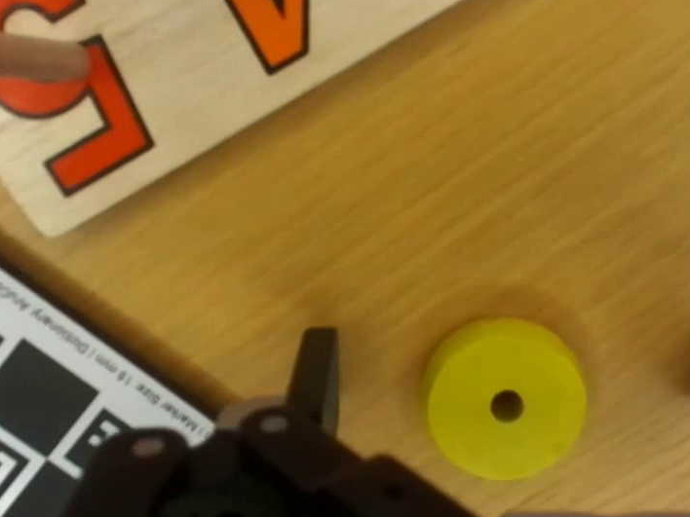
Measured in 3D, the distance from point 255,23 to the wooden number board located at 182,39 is 1.4 cm.
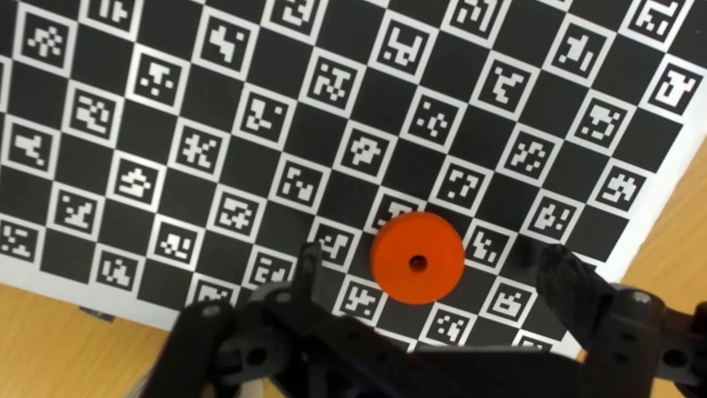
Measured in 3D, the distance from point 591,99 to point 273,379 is 14.6 cm.
